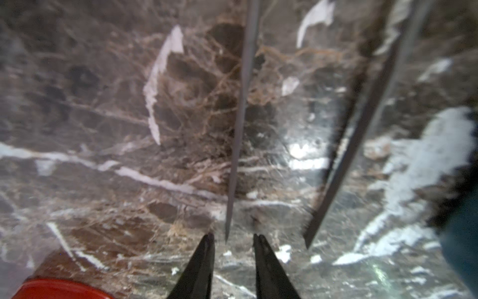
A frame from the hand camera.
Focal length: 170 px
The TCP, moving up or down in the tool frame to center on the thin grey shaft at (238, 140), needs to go 5.9cm up.
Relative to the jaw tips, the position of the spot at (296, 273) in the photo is lower.
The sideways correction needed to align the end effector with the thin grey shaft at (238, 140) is 0.2cm right.
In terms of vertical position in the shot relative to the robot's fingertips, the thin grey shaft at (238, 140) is further up.
